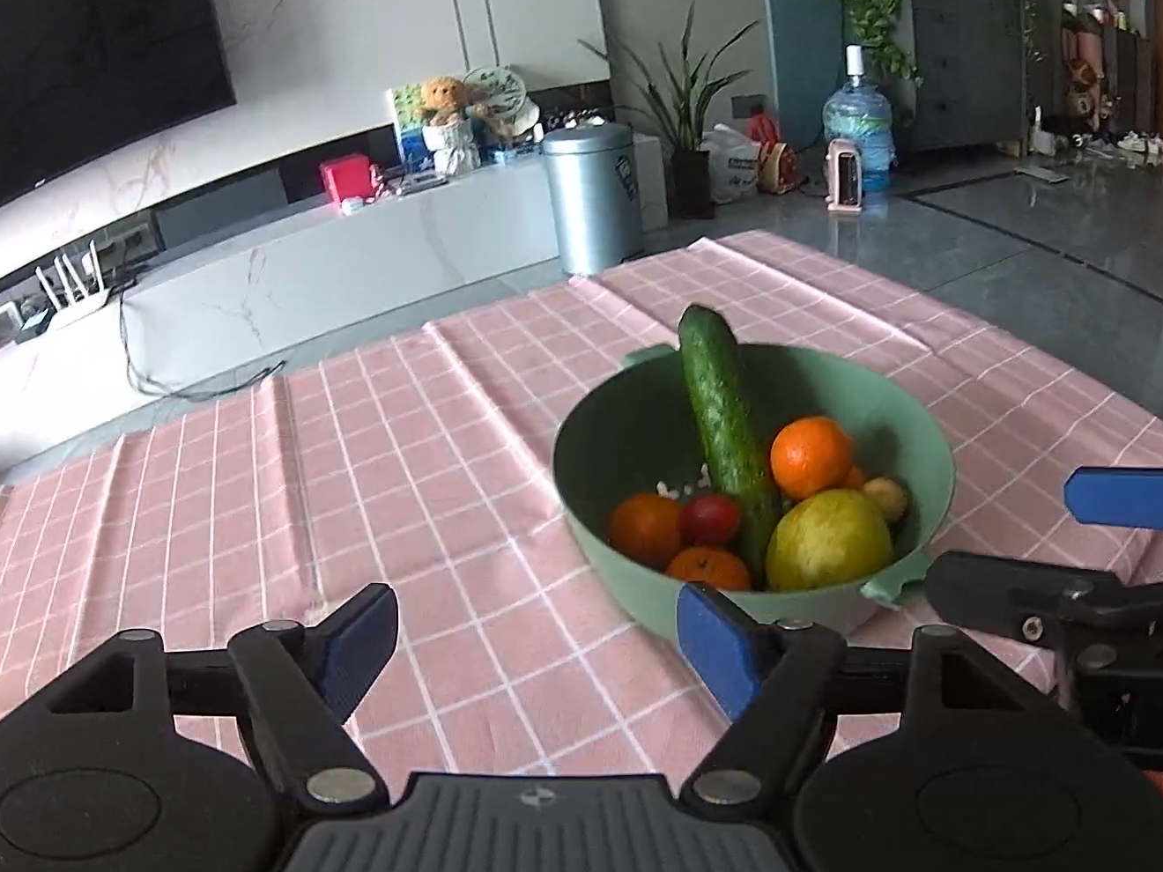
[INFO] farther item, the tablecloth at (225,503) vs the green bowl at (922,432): The tablecloth
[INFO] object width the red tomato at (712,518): 1.2 inches
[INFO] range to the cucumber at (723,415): 12.9 inches
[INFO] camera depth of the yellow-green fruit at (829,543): 10.3 inches
